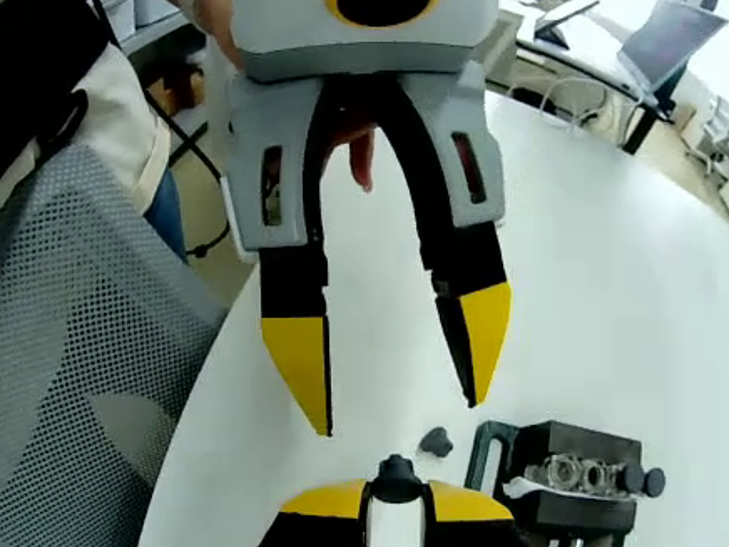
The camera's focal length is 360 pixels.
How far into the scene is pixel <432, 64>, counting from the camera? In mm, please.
104
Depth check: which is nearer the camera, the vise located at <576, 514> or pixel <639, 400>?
vise located at <576, 514>
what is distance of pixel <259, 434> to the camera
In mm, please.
192
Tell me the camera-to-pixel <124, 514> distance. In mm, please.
169
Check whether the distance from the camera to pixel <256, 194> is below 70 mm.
no
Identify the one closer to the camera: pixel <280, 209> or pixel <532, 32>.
pixel <280, 209>
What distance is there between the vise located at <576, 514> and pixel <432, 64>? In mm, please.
223
